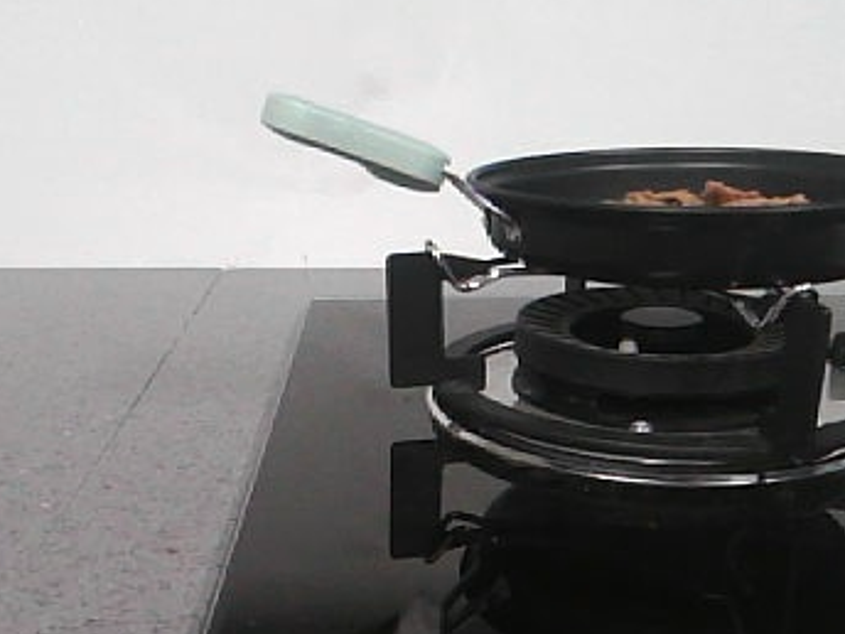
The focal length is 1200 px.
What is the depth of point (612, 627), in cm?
30.8
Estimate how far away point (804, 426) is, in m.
0.389
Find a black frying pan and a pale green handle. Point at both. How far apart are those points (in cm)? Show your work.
Black frying pan: pixel (553, 210), depth ~ 38.6 cm
Pale green handle: pixel (396, 156), depth ~ 39.4 cm
Gap across the image ~ 5.4 cm
Depth gap = 39.4 - 38.6 = 0.8 cm
Distance = sqrt(gap across the image**2 + depth gap**2) = sqrt(5.4**2 + 0.8**2) = 5.5 cm
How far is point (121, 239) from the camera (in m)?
0.718
